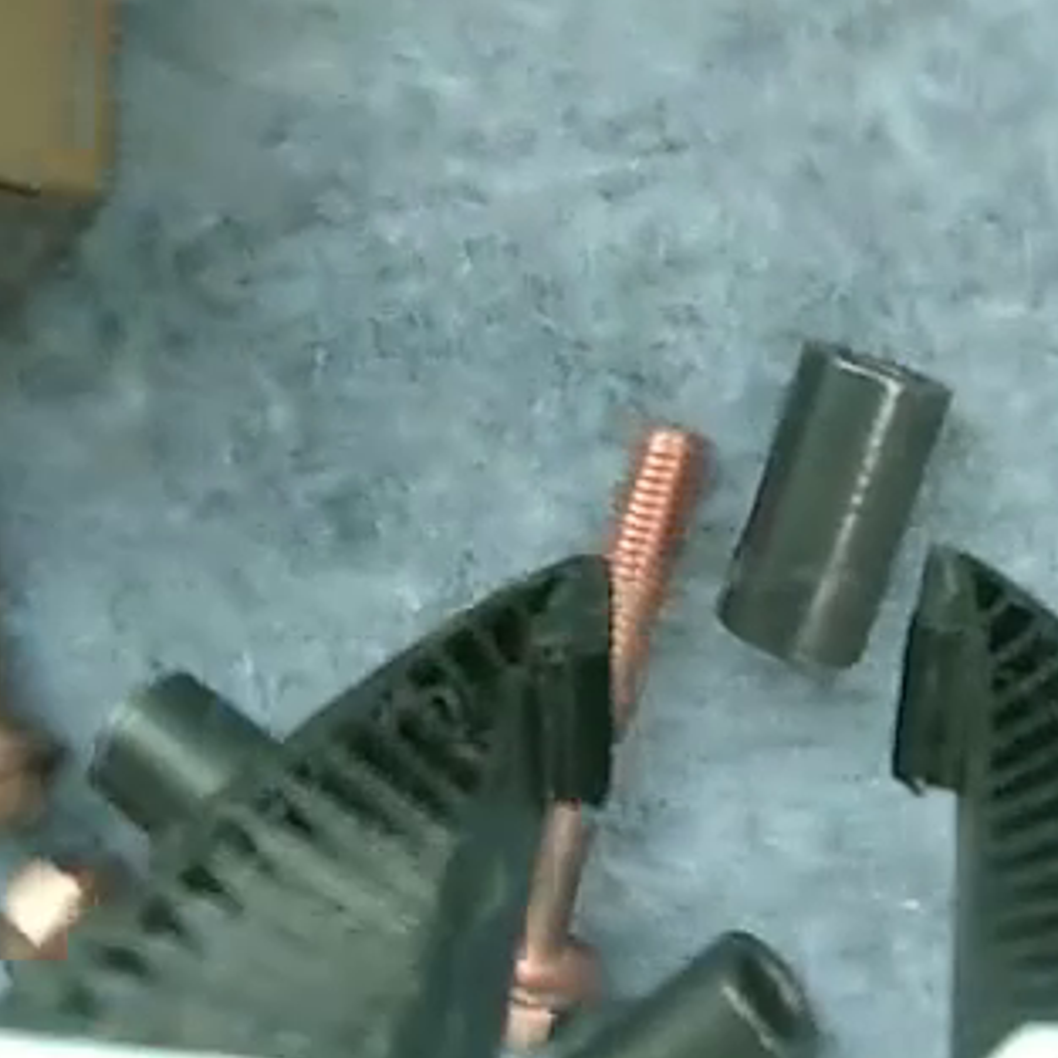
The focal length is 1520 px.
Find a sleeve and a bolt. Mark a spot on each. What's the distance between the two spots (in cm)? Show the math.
Sleeve: pixel (833, 458), depth ≈ 16.6 cm
Bolt: pixel (650, 518), depth ≈ 18.1 cm
Gap across the image ≈ 2.2 cm
Depth gap = 18.1 - 16.6 = 1.5 cm
Total distance = √(gap across the image² + depth gap²) = √(2.2² + 1.5²) = 2.7 cm
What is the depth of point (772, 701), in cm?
18.4
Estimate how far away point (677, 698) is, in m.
0.19
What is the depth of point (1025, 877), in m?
0.09
